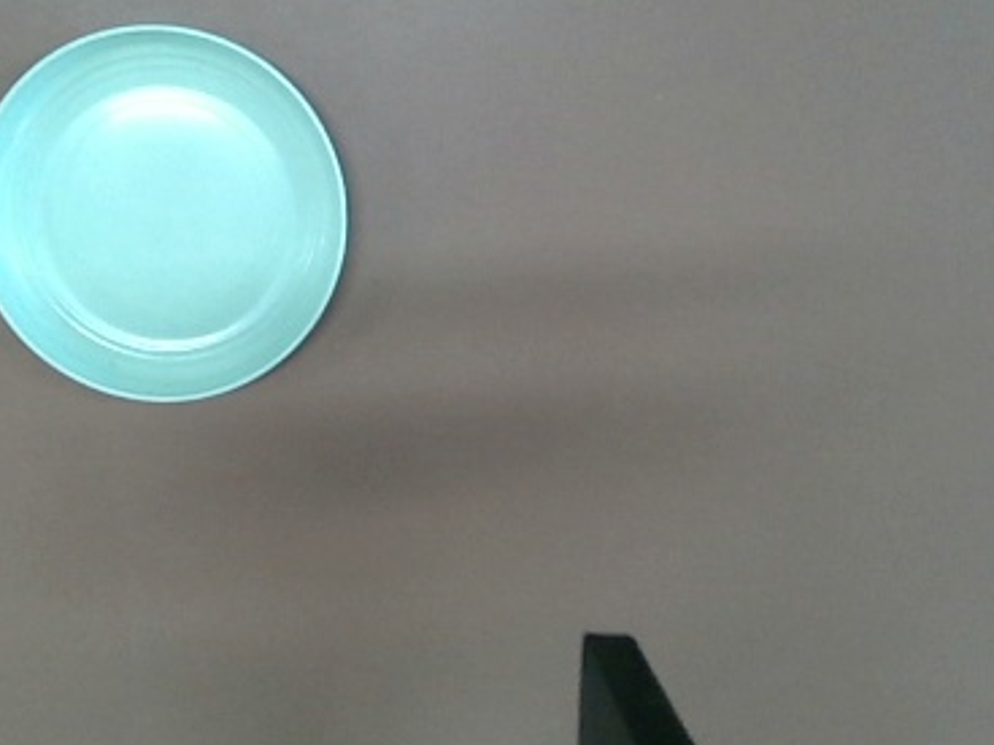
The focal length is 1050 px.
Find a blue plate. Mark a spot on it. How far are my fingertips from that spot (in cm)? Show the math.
Where the fingertips would meet: at (283, 659), depth ~ 16.4 cm
Blue plate: at (158, 195), depth ~ 56.4 cm
Ahead = object depth - fingertip depth = 56.4 - 16.4 = 40.0 cm
Right of the fingertips ~ -9.4 cm
Down from the fingertips ~ -10.5 cm
Total distance = sqrt(ahead**2 + right**2 + down**2) = sqrt(40.0**2 + (-9.4)**2 + (-10.5)**2) = 42.4 cm
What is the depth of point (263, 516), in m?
0.60
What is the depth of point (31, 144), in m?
0.56
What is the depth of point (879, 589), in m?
0.59
